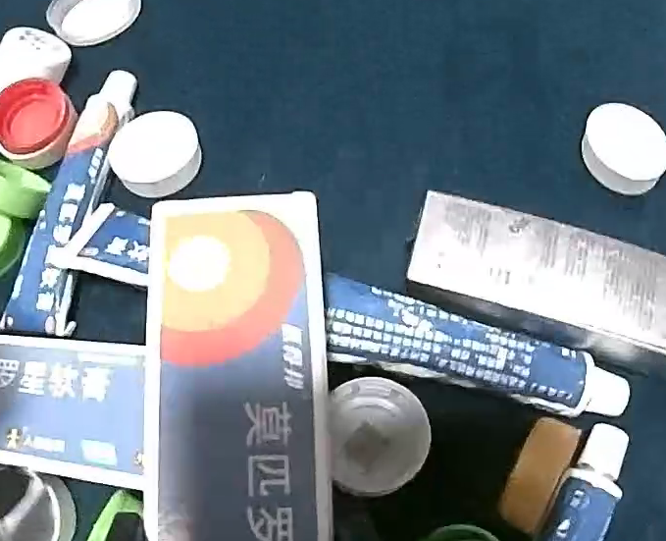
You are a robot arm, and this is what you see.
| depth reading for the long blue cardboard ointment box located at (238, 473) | 112 mm |
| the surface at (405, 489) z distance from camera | 167 mm |
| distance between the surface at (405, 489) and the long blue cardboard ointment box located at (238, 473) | 72 mm |
